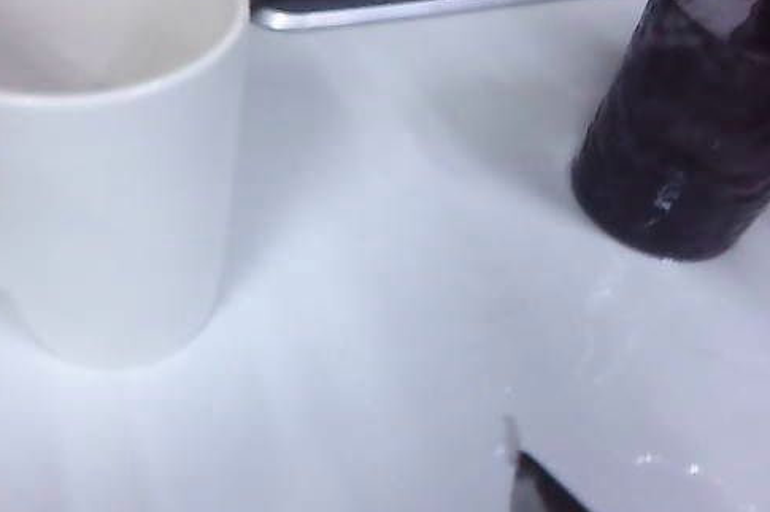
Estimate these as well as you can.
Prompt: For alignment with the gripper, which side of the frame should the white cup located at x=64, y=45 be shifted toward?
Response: right

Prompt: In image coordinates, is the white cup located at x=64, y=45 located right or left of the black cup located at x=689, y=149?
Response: left

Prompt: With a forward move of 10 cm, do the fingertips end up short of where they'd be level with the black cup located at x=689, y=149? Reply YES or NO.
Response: YES

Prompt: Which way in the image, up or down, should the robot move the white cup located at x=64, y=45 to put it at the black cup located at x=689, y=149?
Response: down

